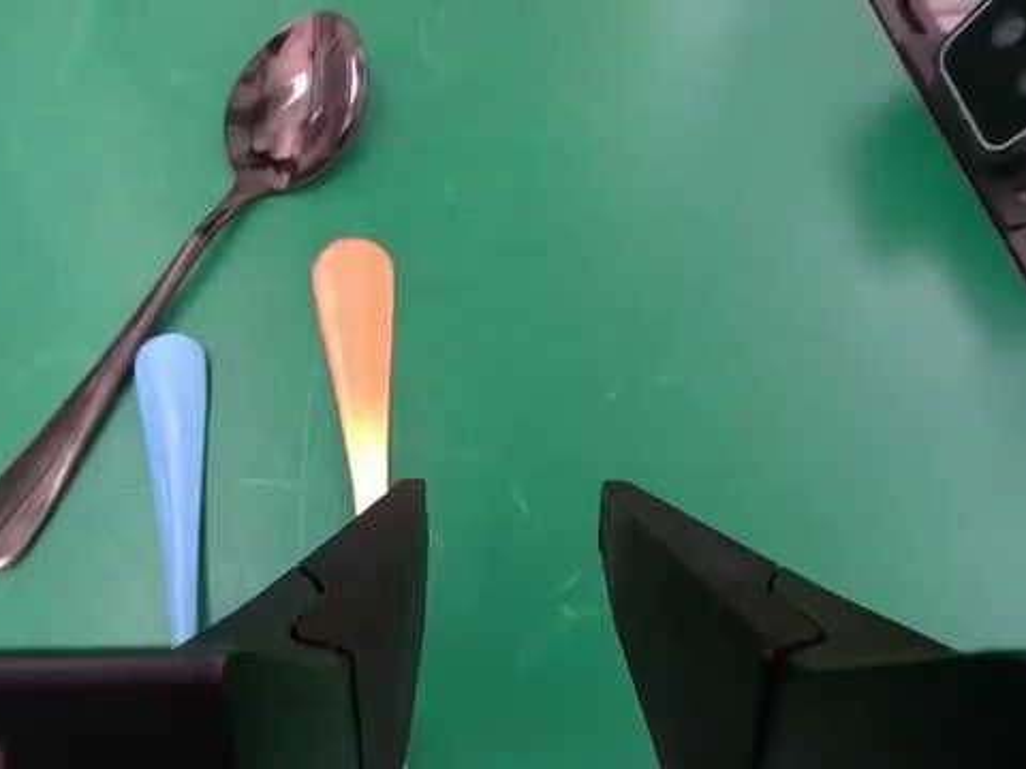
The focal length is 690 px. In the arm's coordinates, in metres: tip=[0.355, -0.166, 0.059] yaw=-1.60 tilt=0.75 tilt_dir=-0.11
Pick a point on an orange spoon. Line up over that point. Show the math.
Orange spoon: pixel (355, 364)
Going straight down, the gripper lands at: (476, 569)
Gap right in the image: about -0.032 m
Gap up in the image: about 0.051 m
Image right, in the arm's axes = (cos(yaw), sin(yaw)) = (cos(-1.60), sin(-1.60)) = (-0.029, -1.000)
Image up, in the arm's axes = (-sin(yaw), cos(yaw)) = (1.000, -0.029)
Move = gap right * image right + gap up * image up = -0.032 * (-0.029, -1.000) + 0.051 * (1.000, -0.029) = (0.052, 0.031) m
Target = tip + move = (0.355, -0.166) + (0.052, 0.031) = (0.407, -0.135) m
Distance to move = sqrt(0.052^2 + 0.031^2) = 0.061 m
Lined up before moving (within 0.02 m)? 0.061 >= 0.02, so no
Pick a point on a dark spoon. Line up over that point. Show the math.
Dark spoon: pixel (169, 280)
Going straight down, the gripper lands at: (476, 569)
Gap right in the image: about -0.081 m
Gap up in the image: about 0.073 m
Image right, in the arm's axes = (cos(yaw), sin(yaw)) = (cos(-1.60), sin(-1.60)) = (-0.029, -1.000)
Image up, in the arm's axes = (-sin(yaw), cos(yaw)) = (1.000, -0.029)
Move = gap right * image right + gap up * image up = -0.081 * (-0.029, -1.000) + 0.073 * (1.000, -0.029) = (0.075, 0.079) m
Target = tip + move = (0.355, -0.166) + (0.075, 0.079) = (0.430, -0.087) m
Distance to move = sqrt(0.075^2 + 0.079^2) = 0.109 m
Lined up before moving (within 0.02 m)? 0.109 >= 0.02, so no
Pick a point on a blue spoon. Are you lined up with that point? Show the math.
Blue spoon: pixel (172, 471)
Going straight down, the gripper lands at: (476, 569)
Gap right in the image: about -0.075 m
Gap up in the image: about 0.022 m
Image right, in the arm's axes = (cos(yaw), sin(yaw)) = (cos(-1.60), sin(-1.60)) = (-0.029, -1.000)
Image up, in the arm's axes = (-sin(yaw), cos(yaw)) = (1.000, -0.029)
Move = gap right * image right + gap up * image up = -0.075 * (-0.029, -1.000) + 0.022 * (1.000, -0.029) = (0.024, 0.074) m
Target = tip + move = (0.355, -0.166) + (0.024, 0.074) = (0.379, -0.092) m
Distance to move = sqrt(0.024^2 + 0.074^2) = 0.078 m
Lined up (within 0.02 m)? 0.078 >= 0.02, so no
